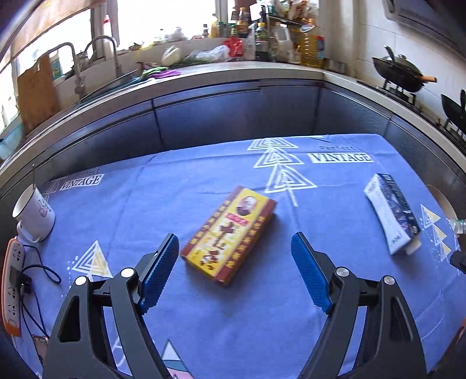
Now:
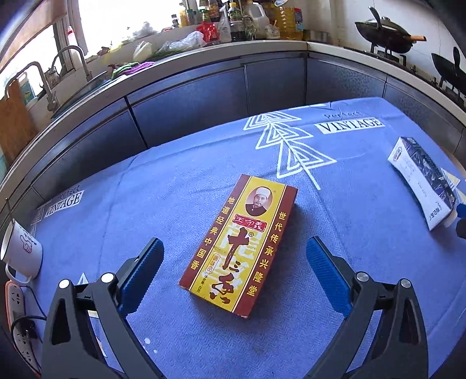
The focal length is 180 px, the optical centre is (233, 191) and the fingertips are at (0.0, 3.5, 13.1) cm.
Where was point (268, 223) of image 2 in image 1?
[250, 222]
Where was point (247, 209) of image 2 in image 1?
[237, 210]
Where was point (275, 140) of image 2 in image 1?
[271, 162]
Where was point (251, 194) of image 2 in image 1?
[241, 200]
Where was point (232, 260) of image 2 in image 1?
[220, 242]
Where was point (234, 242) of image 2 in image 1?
[223, 230]
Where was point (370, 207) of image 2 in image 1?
[337, 226]
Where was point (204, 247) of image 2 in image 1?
[202, 230]
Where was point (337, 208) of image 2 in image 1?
[309, 223]
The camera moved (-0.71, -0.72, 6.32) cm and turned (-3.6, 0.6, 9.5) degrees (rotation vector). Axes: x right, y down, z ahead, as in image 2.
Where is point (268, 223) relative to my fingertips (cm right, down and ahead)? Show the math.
Match in image 1: (250, 222)
Lens distortion: too large to triangulate
Estimated depth ≈ 14.3 cm
Right of the camera = (x − centre x) × depth / focal length = (268 − 233) × 14.3 / 180 = 2.8 cm
Down from the camera = (y − centre y) × depth / focal length = (223 − 191) × 14.3 / 180 = 2.5 cm
Offset = (right, down, depth) − fingertips = (2.8, 2.5, 14.3) − (0.0, 3.5, 13.1) = (2.8, -1.0, 1.2) cm
Between the fingers? maybe
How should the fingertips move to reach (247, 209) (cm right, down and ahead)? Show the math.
Match in image 1: (237, 210)
Lens distortion: small
Corrected for the turn = (237, 210) rotated by (3.6, -0.6, -9.5) degrees = (237, 198)
Shift in y = 198 − 209 = -11 px
Pixels from centre = 198 − 191 = 7 px
Depth = (focal length × move down − pixels from centre × move ahead) / shift = (180 × (-0.72) − 7 × 6.32) / (-11) = (-129.6 − 44.24) / (-11) = -173.84 / (-11) = 15.8 cm
Right of the camera = (x − centre x) × depth / focal length = (247 − 233) × 15.8 / 180 = 1.2 cm
Down from the camera = (y − centre y) × depth / focal length = (209 − 191) × 15.8 / 180 = 1.6 cm
Offset = (right, down, depth) − fingertips = (1.2, 1.6, 15.8) − (0.0, 3.5, 13.1) = (1.2, -1.9, 2.7) cm
Between the fingers? no
